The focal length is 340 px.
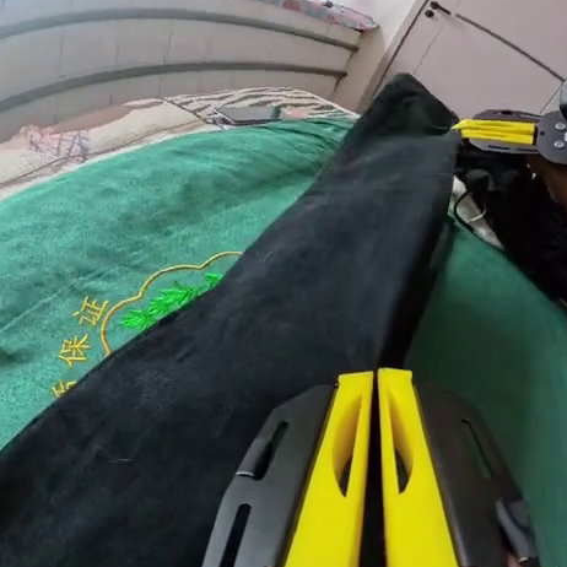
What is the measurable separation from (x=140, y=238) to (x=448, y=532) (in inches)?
14.66

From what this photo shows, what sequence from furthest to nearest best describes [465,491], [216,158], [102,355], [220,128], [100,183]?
1. [220,128]
2. [216,158]
3. [100,183]
4. [102,355]
5. [465,491]

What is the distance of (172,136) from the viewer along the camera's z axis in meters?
0.570

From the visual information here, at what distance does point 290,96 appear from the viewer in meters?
0.946

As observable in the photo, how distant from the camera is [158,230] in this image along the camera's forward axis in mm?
378

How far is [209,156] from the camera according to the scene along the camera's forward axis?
1.663 feet

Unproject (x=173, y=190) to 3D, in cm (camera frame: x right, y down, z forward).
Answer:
(-13.6, -11.6, 42.6)

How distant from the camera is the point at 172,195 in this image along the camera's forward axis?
41.9 cm

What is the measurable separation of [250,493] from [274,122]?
0.728m

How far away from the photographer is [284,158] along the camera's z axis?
22.52 inches

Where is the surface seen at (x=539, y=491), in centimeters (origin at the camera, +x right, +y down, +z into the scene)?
(25.9, 20.5, 23.9)

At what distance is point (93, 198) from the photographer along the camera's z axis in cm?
37.6

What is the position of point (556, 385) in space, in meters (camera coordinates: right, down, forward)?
(0.385, 0.128, 0.368)

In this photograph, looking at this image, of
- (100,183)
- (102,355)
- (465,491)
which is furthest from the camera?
(100,183)

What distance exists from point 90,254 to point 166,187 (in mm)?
140

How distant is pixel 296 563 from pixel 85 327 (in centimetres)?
27.8

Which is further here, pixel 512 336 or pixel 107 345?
pixel 512 336

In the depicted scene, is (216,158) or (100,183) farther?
(216,158)

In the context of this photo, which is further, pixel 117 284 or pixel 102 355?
pixel 117 284

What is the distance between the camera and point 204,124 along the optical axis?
637 mm

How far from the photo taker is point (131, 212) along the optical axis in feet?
1.242

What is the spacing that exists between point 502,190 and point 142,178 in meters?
0.589

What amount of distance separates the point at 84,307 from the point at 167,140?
334mm
